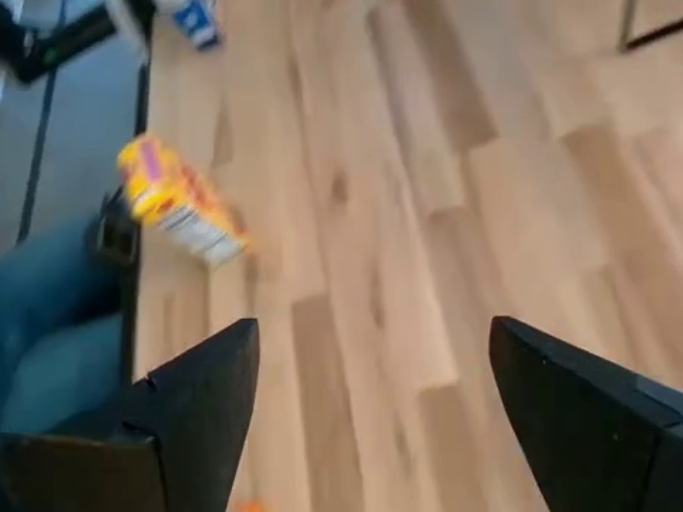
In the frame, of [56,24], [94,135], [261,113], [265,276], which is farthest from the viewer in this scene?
[56,24]

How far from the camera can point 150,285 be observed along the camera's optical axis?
0.506m

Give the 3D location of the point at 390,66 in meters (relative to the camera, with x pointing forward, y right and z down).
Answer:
(0.488, 0.052, -0.201)

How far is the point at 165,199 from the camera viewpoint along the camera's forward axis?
1.229ft

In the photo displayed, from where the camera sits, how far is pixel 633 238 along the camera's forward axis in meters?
0.335

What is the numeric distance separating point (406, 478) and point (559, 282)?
0.183 metres

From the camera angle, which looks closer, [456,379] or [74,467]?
[74,467]

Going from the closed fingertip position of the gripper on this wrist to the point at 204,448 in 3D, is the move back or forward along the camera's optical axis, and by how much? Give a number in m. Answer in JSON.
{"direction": "back", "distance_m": 0.035}

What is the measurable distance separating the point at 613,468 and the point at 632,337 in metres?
0.295

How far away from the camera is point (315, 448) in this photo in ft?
1.208

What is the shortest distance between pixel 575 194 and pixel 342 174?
0.210m

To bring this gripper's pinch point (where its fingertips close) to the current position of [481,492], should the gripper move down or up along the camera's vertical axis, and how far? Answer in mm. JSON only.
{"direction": "down", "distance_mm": 142}

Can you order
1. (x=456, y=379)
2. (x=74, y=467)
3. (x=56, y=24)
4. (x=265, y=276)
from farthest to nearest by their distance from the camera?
1. (x=56, y=24)
2. (x=265, y=276)
3. (x=456, y=379)
4. (x=74, y=467)

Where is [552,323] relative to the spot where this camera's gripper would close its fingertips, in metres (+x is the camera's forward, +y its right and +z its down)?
(0.226, 0.144, 0.030)

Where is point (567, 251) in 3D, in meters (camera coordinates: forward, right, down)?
(0.350, 0.171, -0.004)

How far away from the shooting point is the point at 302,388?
0.392m

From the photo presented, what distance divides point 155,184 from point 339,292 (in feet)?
0.584

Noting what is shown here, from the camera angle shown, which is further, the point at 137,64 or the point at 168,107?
the point at 137,64

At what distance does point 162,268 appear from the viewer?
0.509 metres

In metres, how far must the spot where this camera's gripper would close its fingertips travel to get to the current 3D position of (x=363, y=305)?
0.291

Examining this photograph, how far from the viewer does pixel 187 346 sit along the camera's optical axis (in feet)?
1.494

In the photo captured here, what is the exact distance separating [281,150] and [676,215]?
1.190ft

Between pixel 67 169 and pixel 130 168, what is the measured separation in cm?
34.6

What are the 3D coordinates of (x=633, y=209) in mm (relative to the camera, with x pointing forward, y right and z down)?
(342, 217, -34)

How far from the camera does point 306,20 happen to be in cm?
56.9

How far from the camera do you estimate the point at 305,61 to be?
0.542m

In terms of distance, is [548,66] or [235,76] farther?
[235,76]
